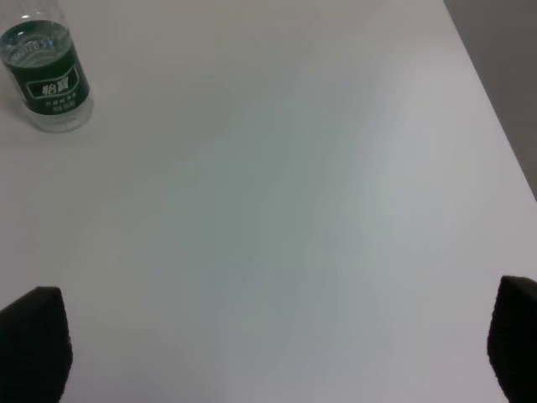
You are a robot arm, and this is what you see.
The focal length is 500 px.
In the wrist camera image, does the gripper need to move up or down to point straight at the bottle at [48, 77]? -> Up
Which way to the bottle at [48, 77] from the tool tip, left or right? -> Left
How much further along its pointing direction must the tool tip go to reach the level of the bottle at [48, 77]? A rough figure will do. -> About 32 centimetres
